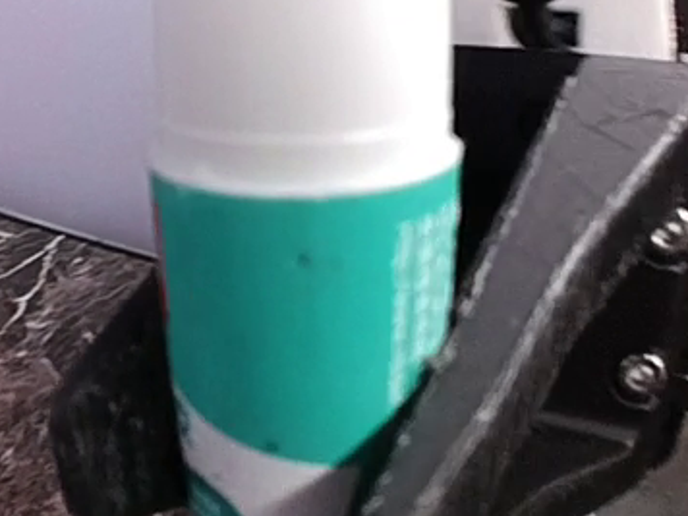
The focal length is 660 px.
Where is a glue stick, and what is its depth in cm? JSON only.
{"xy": [306, 151], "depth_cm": 4.4}
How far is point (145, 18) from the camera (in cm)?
68.5
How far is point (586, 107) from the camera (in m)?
0.076
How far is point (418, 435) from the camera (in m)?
0.042
